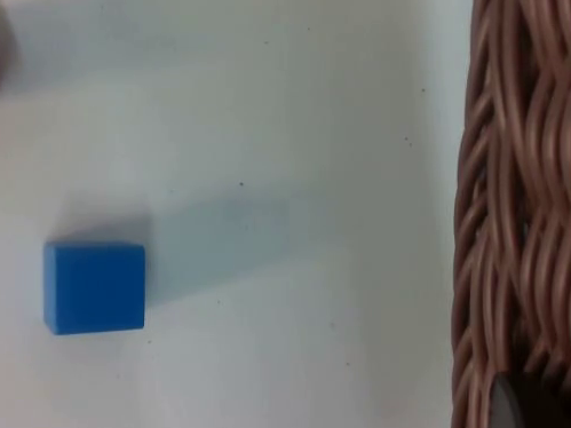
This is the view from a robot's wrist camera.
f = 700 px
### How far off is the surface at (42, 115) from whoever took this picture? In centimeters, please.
about 25.1 cm

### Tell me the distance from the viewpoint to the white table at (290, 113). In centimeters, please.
about 29.2 cm

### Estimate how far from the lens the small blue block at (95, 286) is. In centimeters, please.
about 23.0 cm

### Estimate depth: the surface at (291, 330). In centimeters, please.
about 29.1 cm

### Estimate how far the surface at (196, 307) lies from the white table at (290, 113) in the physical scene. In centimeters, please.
about 8.8 cm

